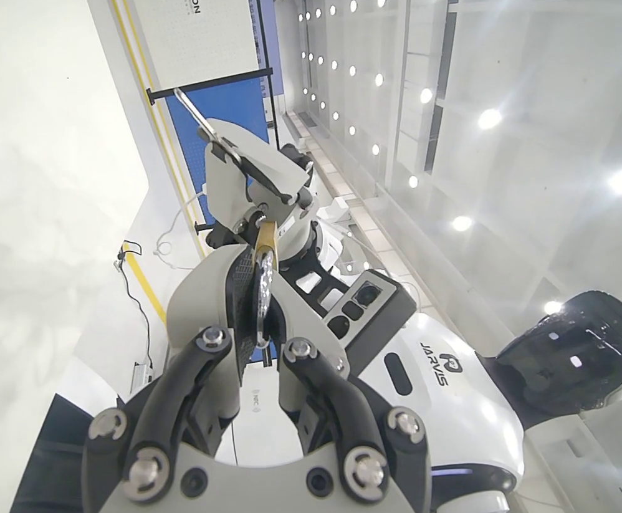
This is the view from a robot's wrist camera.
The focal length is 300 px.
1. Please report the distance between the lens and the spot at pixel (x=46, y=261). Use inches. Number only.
11.6
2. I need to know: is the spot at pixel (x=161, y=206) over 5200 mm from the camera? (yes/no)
No.
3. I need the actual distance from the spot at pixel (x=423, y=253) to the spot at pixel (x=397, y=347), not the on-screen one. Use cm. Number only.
595.9
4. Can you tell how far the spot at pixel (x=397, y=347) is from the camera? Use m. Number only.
0.491
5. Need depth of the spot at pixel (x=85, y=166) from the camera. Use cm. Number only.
40.4
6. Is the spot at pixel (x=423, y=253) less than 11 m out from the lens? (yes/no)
Yes.
